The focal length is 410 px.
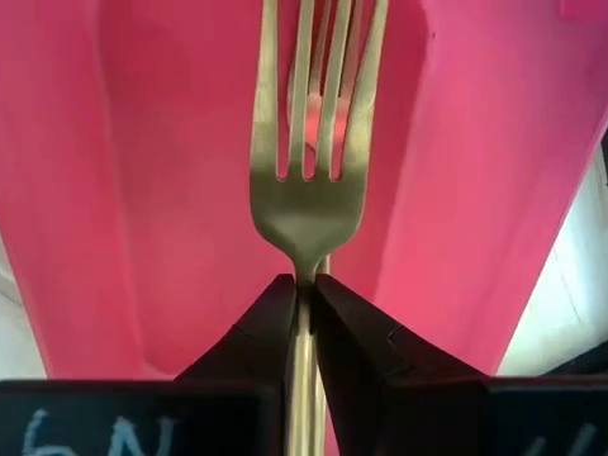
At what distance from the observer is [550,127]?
0.338 feet

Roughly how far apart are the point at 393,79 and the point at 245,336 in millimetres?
110

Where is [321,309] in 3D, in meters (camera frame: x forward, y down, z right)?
(0.094, 0.018, 0.004)

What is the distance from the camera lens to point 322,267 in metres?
0.111

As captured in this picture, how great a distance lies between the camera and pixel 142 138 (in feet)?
0.448

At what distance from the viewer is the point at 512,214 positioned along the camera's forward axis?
0.117 meters

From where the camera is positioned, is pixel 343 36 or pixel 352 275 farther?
pixel 352 275

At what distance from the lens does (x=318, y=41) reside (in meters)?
0.106

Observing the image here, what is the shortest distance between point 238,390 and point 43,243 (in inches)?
3.21

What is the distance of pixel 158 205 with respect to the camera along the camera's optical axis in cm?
15.0

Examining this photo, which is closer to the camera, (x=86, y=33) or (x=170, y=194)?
(x=86, y=33)

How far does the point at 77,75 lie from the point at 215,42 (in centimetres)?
4.3

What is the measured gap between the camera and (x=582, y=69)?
9.3 centimetres

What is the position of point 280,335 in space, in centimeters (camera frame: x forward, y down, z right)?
(7.2, 1.9, -0.4)

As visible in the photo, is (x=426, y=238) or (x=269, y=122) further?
(x=426, y=238)

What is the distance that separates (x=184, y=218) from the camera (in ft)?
0.507

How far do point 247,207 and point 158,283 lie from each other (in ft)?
0.162

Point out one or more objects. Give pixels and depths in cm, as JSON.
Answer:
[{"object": "gold fork", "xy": [305, 190], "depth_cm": 10.4}]
